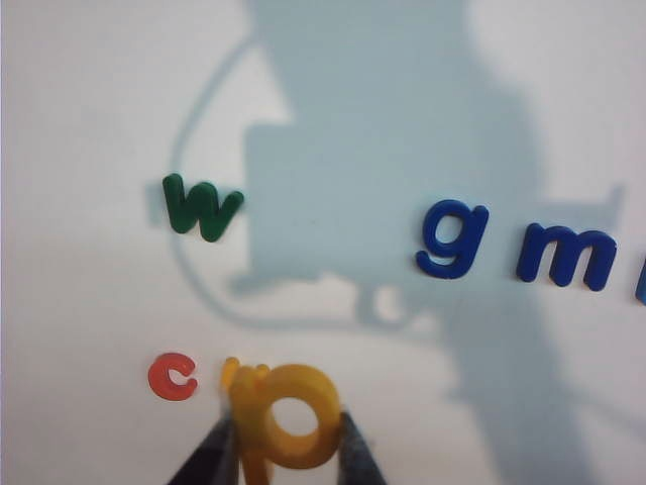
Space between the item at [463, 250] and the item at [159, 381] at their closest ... 115 mm
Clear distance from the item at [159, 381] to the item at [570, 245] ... 150 mm
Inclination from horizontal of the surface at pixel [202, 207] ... 3°
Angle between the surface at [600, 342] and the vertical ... 90°
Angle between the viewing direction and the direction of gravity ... 21°
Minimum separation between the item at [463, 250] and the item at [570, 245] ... 16 mm
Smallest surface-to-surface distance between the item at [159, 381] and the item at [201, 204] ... 63 mm
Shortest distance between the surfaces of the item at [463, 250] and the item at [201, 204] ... 73 mm
